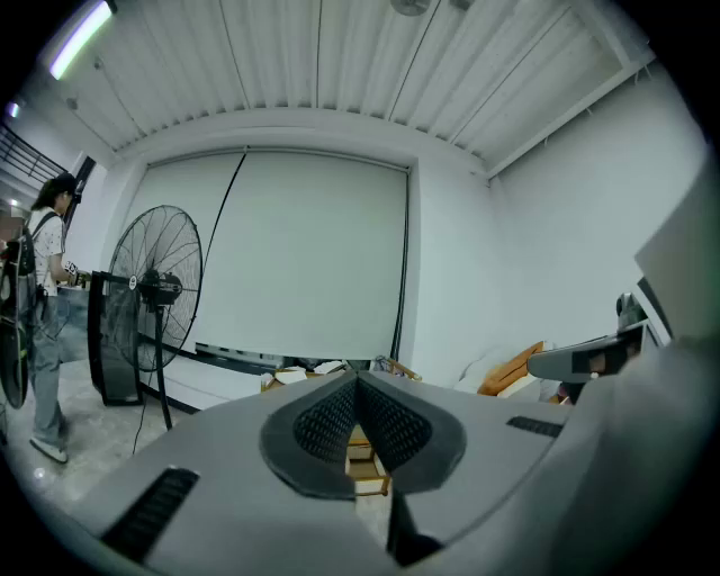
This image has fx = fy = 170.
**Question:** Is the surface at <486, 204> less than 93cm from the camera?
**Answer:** No.

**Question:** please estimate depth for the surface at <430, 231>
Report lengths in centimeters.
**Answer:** Approximately 127.4cm.

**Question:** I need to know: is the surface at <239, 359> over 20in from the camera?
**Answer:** Yes.

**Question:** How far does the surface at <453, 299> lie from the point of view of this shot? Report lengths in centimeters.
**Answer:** Approximately 125.3cm.

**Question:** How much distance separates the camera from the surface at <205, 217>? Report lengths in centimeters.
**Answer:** Approximately 118.2cm.

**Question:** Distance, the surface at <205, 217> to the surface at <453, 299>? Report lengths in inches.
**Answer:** Approximately 90.5in.

